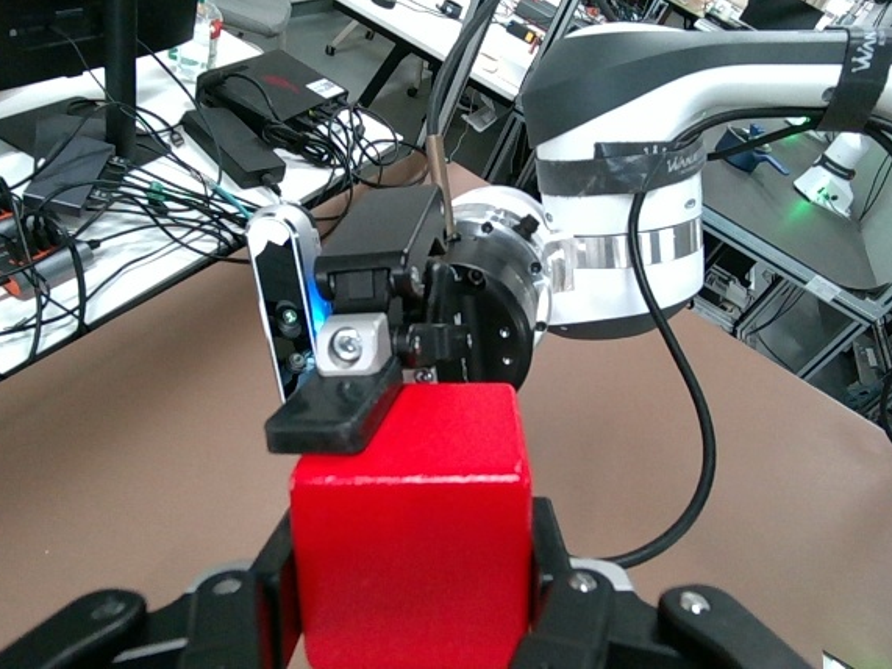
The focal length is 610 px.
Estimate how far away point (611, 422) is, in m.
0.910
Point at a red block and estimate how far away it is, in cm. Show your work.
Position in the image: (413, 543)
Edge pixels: (292, 526), (530, 526)
Span in the image = 530 - 292 = 238 px
Physical span: about 4.8 cm
Depth = focal length * physical span / span in the image = 610 * 4.8 / 238 = 12.3 cm
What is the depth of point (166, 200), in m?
0.855
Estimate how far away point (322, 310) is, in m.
0.179
